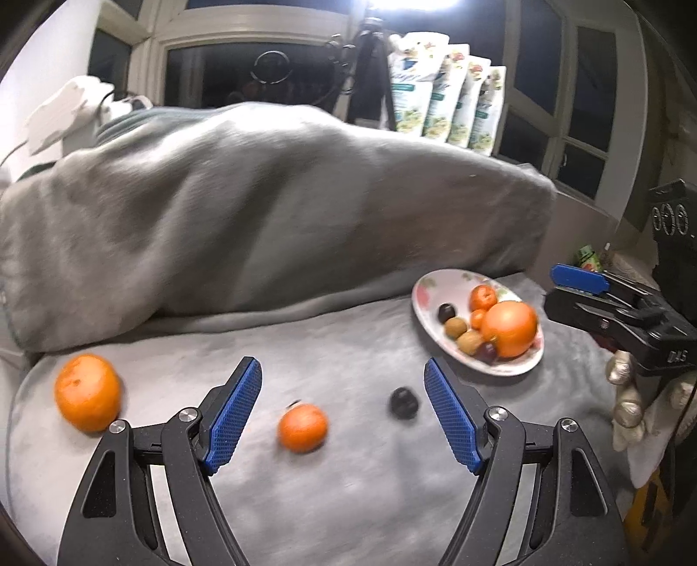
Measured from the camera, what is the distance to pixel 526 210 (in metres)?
0.352

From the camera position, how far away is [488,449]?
0.062 metres

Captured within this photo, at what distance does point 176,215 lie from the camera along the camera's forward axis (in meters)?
0.176

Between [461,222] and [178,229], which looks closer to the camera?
[178,229]

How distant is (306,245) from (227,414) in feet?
0.620

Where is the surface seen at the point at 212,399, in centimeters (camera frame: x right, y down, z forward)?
(-4.8, 4.0, 8.4)

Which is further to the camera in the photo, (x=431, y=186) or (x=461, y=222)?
(x=461, y=222)

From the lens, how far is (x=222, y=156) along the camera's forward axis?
0.573 feet

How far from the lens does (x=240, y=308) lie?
273mm

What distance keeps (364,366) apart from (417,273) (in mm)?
159

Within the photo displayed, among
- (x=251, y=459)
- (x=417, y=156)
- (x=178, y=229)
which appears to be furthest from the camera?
(x=417, y=156)

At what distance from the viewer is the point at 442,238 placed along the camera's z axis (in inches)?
12.78

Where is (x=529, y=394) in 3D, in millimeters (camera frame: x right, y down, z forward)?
(203, 115, 225)

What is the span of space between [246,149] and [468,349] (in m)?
0.281

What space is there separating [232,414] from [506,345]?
0.850 feet

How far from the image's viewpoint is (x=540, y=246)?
1.510 feet

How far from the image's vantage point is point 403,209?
0.265 meters
